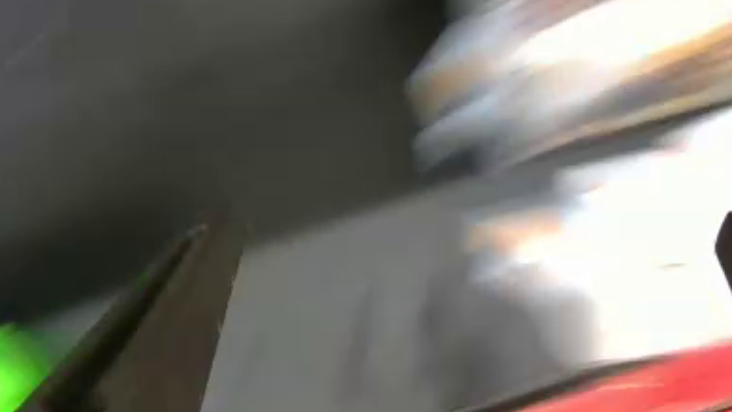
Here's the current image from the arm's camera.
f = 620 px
### point column 612, row 15 vs point column 76, row 125, which is further away
Point column 76, row 125

### Tell me if point column 40, row 273 is nearer to the camera than 100 cm.
Yes

### In this picture, how far from the camera is point column 300, row 281?
37.5 cm

### What distance is point column 497, row 8 from the camera at?
31.5 cm

### Who's farther from the camera here, point column 556, row 384 or point column 490, row 155?
Point column 490, row 155

### What's the distance between point column 40, row 273 and point column 76, row 125?
9.8 cm

### Checking: how far is point column 497, row 8 from point column 556, row 384?
19.5 cm

